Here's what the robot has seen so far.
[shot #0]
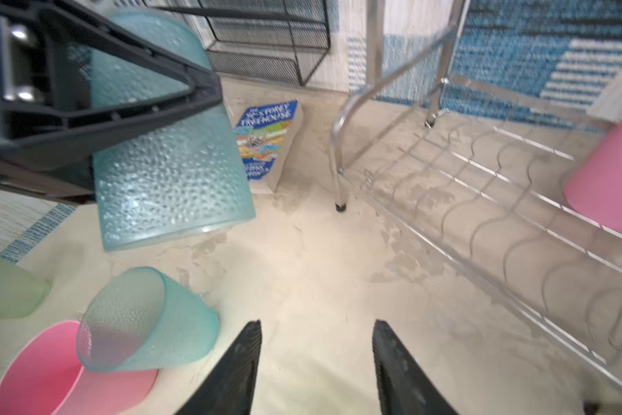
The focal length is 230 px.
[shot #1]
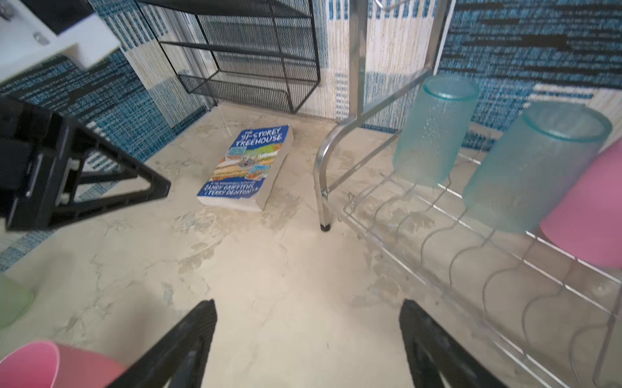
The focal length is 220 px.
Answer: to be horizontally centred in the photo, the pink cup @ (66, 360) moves right.
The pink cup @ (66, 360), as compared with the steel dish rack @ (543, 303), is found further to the left in the image.
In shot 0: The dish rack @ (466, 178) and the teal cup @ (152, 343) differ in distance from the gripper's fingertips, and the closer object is the teal cup.
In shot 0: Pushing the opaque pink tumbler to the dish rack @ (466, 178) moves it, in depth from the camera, farther
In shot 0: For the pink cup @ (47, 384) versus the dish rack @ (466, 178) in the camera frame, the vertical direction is down.
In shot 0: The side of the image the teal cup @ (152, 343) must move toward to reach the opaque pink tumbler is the right.
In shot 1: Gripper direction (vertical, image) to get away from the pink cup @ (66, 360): up.
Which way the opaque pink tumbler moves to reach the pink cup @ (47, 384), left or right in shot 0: left.
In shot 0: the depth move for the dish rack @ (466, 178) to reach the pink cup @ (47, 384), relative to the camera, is closer
